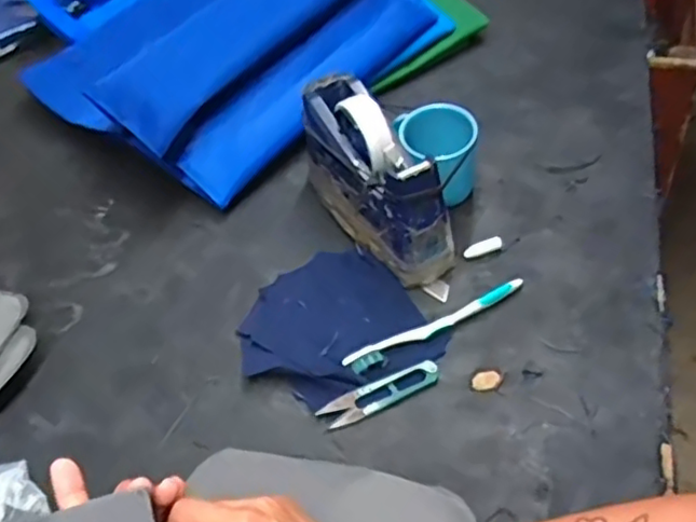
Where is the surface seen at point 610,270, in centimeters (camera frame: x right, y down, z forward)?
(24.2, 0.8, 62.4)

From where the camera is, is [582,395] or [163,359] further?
[163,359]

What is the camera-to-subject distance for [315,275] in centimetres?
64.2

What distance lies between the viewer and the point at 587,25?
2.840 feet

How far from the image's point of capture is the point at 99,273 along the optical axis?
27.23 inches

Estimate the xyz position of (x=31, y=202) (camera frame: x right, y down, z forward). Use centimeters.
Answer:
(-35.2, -6.5, 76.7)

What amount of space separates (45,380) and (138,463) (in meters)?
0.128

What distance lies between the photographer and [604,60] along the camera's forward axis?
2.723ft

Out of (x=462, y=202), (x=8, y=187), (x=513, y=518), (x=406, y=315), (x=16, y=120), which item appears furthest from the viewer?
(x=16, y=120)

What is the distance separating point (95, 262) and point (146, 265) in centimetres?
5.8

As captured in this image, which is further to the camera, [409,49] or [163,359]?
[409,49]

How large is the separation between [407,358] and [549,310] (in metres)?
0.137

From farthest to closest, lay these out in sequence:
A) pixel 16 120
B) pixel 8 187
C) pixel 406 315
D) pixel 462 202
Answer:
pixel 16 120
pixel 8 187
pixel 462 202
pixel 406 315

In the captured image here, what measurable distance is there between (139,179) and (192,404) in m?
0.310

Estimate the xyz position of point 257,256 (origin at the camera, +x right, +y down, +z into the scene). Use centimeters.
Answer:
(-9.2, -0.5, 69.2)

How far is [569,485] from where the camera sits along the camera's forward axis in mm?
491

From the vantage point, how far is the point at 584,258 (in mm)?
634

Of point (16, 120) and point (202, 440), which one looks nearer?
point (202, 440)

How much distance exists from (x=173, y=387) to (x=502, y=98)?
519mm

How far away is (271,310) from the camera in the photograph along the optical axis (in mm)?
619

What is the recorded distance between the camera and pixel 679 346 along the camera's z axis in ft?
4.817

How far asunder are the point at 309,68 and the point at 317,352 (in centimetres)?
38.2

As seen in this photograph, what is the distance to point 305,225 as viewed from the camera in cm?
70.9
